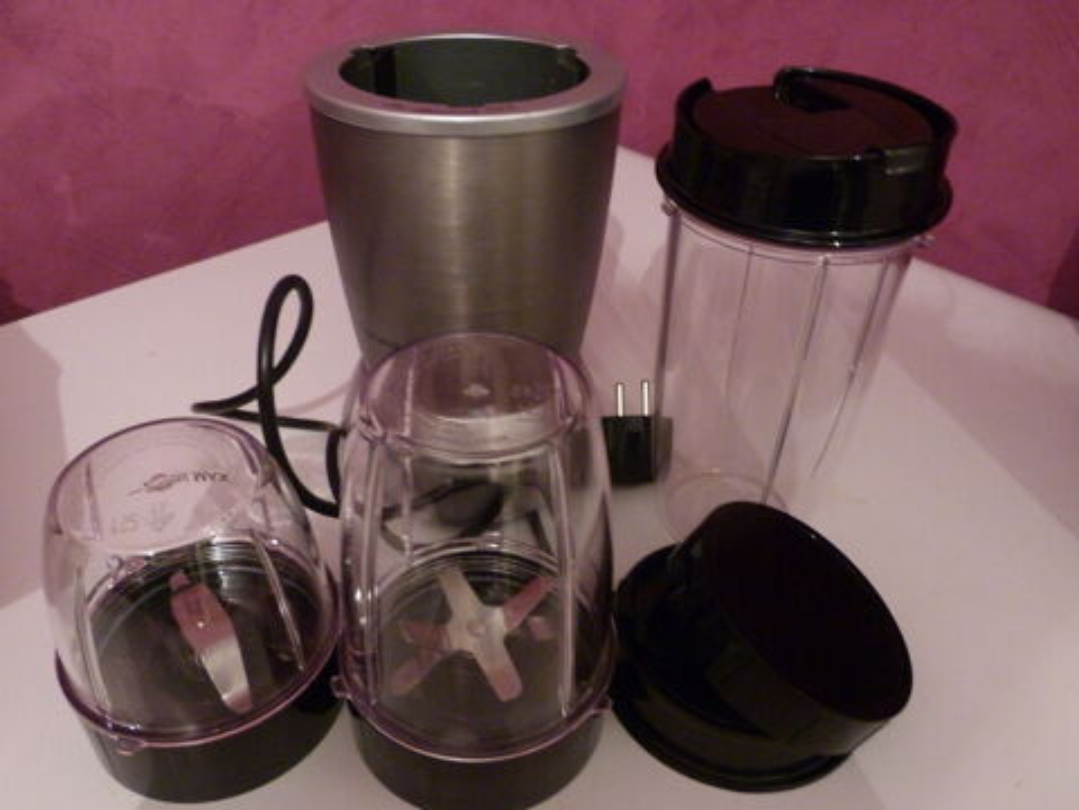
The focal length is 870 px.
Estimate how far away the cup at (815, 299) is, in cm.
33.8
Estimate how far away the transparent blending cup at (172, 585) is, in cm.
28.1
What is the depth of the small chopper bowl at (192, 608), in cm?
28.1
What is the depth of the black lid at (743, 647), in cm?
30.0
